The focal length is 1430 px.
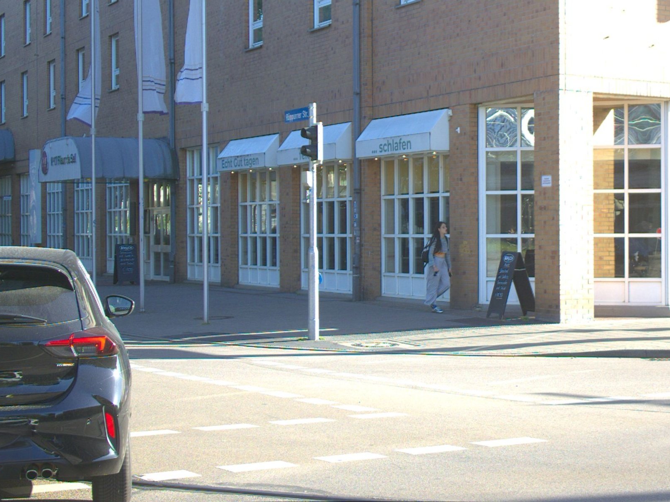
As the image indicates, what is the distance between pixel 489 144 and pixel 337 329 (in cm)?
486

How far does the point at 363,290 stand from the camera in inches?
1223

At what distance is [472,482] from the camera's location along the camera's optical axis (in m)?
9.07

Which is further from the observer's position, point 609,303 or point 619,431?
point 609,303

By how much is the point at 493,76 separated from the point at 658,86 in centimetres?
298

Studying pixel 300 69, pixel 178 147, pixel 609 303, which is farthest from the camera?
pixel 178 147

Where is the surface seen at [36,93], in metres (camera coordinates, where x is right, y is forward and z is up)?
(-11.84, 57.05, 6.21)

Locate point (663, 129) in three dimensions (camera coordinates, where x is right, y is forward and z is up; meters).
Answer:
(5.85, 25.48, 2.16)

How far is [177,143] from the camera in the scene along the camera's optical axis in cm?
4070

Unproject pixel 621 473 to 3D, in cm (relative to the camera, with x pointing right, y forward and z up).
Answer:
(186, 929, -144)

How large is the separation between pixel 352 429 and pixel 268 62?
80.2 ft

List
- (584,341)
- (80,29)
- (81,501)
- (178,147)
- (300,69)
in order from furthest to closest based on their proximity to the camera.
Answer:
(80,29), (178,147), (300,69), (584,341), (81,501)

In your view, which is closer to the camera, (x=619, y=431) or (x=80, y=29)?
(x=619, y=431)

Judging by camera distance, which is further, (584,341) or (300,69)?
(300,69)

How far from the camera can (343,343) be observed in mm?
21836

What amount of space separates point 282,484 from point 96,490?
201cm

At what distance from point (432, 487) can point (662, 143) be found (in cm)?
1774

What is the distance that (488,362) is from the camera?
19010 millimetres

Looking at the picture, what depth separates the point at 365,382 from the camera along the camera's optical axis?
52.3 ft

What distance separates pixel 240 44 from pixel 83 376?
30.3 m

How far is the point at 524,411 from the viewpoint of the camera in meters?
12.9

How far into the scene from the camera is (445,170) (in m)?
28.1

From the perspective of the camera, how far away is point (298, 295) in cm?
3222
